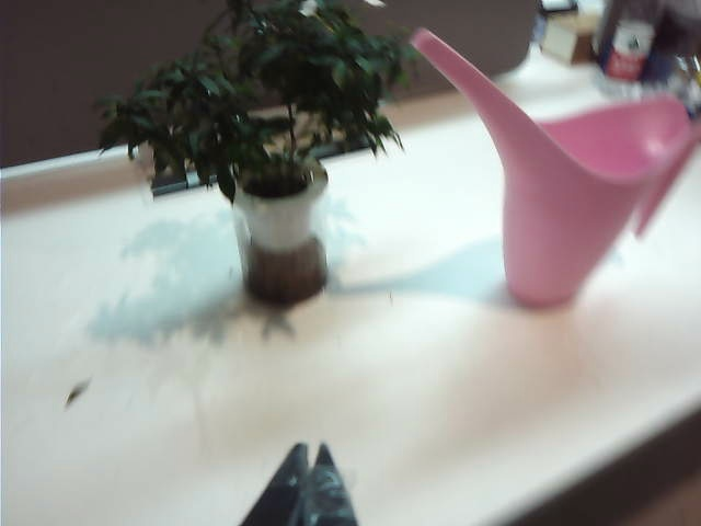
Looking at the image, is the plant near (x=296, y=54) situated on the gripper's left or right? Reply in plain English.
Left, that's it.

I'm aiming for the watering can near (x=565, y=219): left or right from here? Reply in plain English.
Easy: right.

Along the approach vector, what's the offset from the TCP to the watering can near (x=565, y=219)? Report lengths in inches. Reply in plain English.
Looks like 14.7 inches.

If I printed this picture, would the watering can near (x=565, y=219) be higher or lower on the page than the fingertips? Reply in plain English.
The watering can near (x=565, y=219) is higher in the picture.

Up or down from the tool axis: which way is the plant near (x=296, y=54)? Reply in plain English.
To aim directly at the plant near (x=296, y=54), the end effector must shift, in its own frame, up.

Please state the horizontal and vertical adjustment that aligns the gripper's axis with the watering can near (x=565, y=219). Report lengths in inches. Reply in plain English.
It's 7.9 inches right and 4.5 inches down in the gripper's frame.

